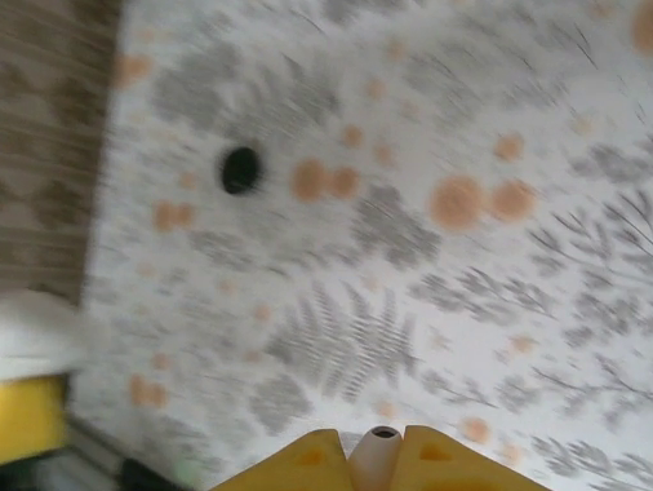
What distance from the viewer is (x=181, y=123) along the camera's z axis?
0.588 meters

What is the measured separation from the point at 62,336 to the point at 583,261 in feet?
0.943

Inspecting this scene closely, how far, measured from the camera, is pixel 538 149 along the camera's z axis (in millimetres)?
335

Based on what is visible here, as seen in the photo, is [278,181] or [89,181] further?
[89,181]

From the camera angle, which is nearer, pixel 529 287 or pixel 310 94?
pixel 529 287

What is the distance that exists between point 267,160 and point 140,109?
245 millimetres

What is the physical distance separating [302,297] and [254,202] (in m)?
0.113

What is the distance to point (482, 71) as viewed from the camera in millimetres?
367

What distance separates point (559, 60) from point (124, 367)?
0.557 m

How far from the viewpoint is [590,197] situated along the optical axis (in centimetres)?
31.1

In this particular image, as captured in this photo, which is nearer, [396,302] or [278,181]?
[396,302]

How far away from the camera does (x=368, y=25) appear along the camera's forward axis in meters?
0.437

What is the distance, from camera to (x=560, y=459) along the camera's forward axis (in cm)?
30.4

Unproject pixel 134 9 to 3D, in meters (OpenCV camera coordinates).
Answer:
(-0.246, -0.303, 0.676)

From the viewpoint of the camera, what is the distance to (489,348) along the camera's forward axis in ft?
1.119

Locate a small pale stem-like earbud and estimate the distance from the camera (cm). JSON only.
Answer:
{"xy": [374, 474], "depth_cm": 7.7}

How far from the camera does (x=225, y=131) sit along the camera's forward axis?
21.23 inches

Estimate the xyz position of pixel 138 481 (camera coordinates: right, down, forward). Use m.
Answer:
(-0.208, 0.262, 0.562)

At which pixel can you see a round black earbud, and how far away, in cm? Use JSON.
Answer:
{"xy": [240, 169], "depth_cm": 49.2}
